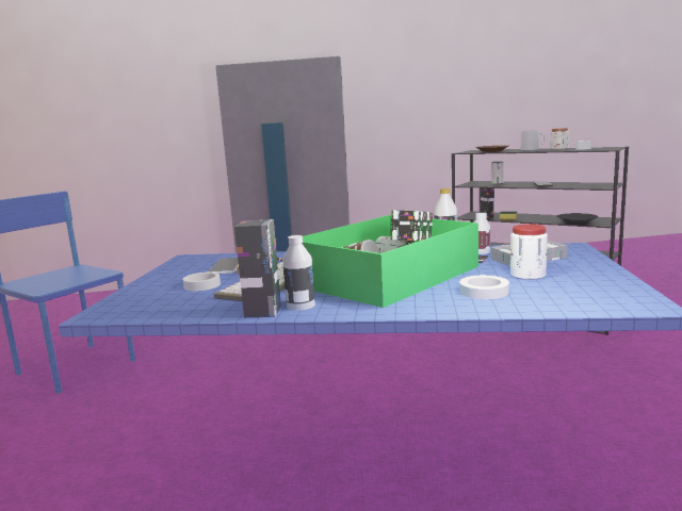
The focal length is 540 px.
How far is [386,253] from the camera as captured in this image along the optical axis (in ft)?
3.837

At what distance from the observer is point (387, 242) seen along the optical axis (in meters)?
1.493

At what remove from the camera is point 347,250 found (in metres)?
1.224

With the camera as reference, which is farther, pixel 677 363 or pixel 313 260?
pixel 677 363

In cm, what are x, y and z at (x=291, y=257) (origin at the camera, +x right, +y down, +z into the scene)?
(-10.8, 0.3, 118.3)

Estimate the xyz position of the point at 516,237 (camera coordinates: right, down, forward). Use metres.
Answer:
(0.423, -0.042, 1.313)

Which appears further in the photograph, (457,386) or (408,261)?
(457,386)

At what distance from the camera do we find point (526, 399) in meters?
2.154

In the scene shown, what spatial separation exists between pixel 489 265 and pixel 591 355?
4.448ft

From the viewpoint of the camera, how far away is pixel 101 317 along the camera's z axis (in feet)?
4.047

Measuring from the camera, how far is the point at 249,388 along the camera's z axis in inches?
94.04

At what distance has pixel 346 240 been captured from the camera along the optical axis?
59.40 inches

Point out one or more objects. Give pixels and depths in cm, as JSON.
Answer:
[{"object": "jar", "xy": [529, 251], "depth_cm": 130.0}, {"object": "bottle", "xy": [483, 233], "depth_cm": 158.5}, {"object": "box", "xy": [258, 268], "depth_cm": 114.7}]

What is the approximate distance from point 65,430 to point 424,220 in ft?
5.467

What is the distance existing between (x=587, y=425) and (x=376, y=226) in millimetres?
1106

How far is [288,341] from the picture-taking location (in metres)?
2.885

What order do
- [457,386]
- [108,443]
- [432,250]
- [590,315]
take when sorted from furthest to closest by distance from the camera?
[457,386]
[108,443]
[432,250]
[590,315]

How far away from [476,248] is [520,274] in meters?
0.157
